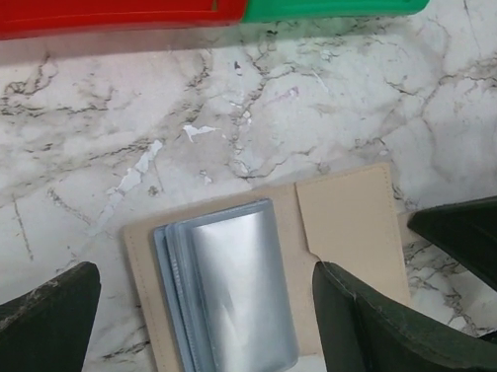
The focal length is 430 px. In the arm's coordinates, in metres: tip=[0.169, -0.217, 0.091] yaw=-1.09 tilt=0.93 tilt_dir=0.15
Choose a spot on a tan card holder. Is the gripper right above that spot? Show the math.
Tan card holder: at (333, 208)
Spot straight below the gripper: (151, 252)
Offset right in the image ≈ 0.114 m
Offset up in the image ≈ 0.023 m
Image right, in the arm's axes = (cos(yaw), sin(yaw)) = (cos(-1.09), sin(-1.09)) = (0.462, -0.887)
Image up, in the arm's axes = (-sin(yaw), cos(yaw)) = (0.887, 0.462)
Move = offset right × image right + offset up × image up = 0.114 × (0.462, -0.887) + 0.023 × (0.887, 0.462) = (0.073, -0.090) m
New position = tip + move = (0.169, -0.217) + (0.073, -0.090) = (0.242, -0.307) m
Distance to move = √(0.073² + (-0.090)²) = 0.116 m
Lined up (within 0.02 m)? 0.116 ≥ 0.02, so no
